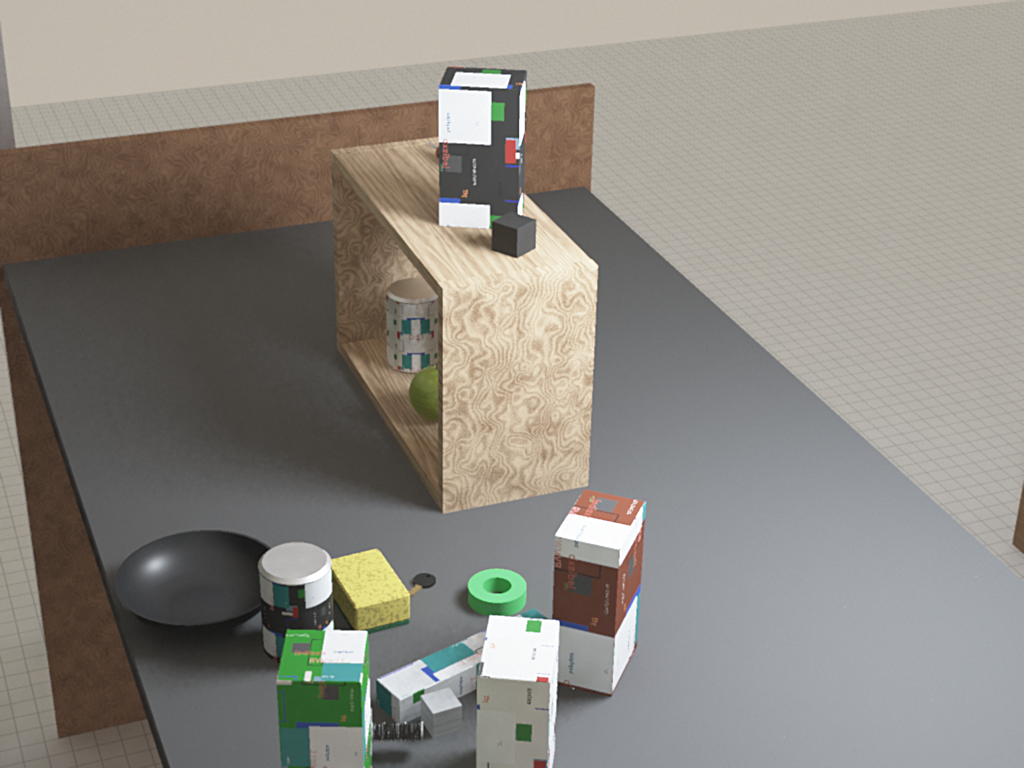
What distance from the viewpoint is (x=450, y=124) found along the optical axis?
79.95 inches

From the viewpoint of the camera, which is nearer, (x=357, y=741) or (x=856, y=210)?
(x=357, y=741)

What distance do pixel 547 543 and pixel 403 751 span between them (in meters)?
0.39

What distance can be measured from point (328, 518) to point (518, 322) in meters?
0.33

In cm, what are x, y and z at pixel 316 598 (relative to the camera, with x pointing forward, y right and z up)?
(178.5, -19.7, -21.7)

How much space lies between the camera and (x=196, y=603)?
1.91m

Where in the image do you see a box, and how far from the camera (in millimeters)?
(598, 590), 1730 millimeters

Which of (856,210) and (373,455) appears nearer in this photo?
(373,455)

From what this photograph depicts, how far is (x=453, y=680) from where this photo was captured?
1.76m

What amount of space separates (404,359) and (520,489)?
0.32 meters

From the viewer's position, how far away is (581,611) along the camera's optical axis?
174.9cm

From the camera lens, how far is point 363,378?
7.664ft

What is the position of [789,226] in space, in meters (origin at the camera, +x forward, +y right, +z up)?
(5.153, 0.809, 0.459)

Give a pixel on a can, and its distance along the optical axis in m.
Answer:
(294,593), 1.771 m

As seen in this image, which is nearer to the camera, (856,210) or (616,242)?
(616,242)

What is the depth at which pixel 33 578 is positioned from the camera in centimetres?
352.8

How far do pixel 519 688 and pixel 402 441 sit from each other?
2.242 ft

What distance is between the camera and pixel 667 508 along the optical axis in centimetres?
210.0

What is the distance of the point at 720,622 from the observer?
1901mm
